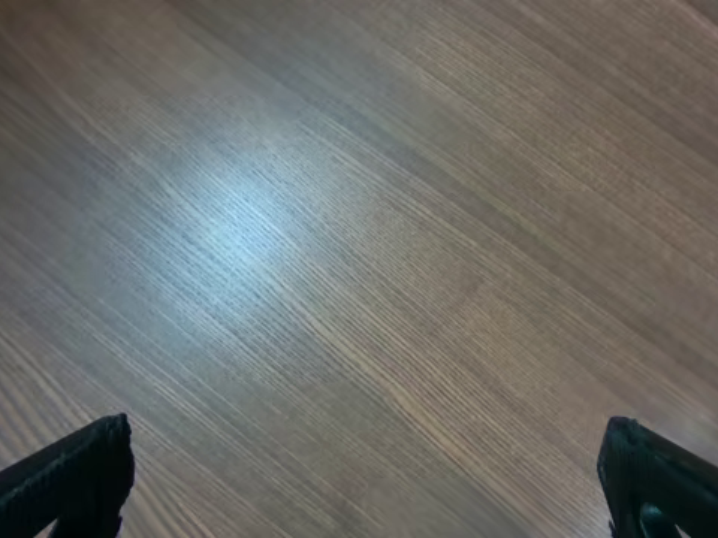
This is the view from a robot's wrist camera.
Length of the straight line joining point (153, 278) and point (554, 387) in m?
0.262 m.
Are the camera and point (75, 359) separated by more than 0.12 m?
Yes.
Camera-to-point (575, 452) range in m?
0.293 m.
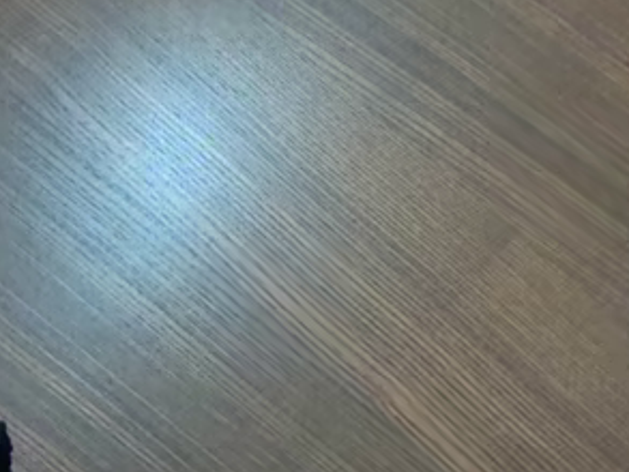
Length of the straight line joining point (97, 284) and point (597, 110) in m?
0.244 m.
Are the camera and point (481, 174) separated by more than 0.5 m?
No.
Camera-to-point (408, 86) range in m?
0.327 m.
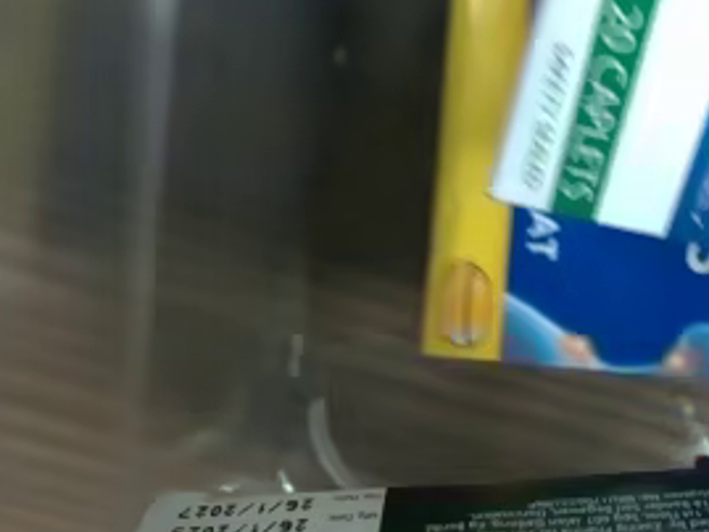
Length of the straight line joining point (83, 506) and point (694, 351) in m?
0.146 m.
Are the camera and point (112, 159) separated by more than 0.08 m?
Yes.
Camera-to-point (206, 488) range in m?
0.196 m.
